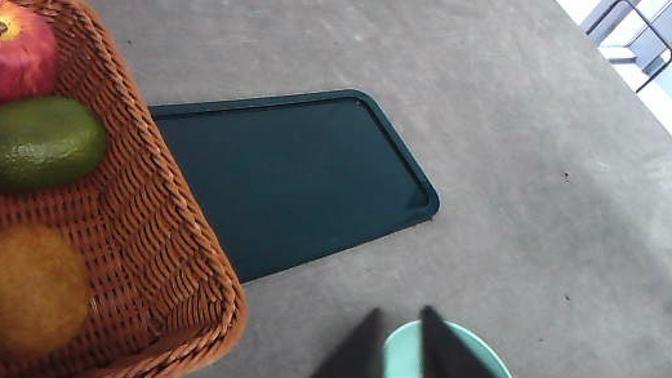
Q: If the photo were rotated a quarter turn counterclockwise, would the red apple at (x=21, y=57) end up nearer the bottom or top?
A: bottom
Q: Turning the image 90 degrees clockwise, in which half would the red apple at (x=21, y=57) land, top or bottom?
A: top
